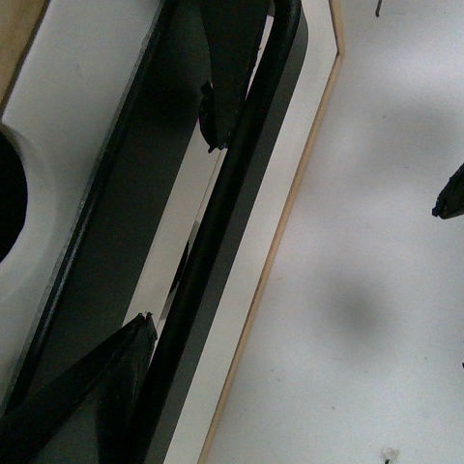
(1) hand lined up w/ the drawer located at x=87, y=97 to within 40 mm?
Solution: no
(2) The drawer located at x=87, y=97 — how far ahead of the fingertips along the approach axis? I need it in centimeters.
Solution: 1.8
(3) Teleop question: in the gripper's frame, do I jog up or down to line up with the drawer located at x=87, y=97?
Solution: up
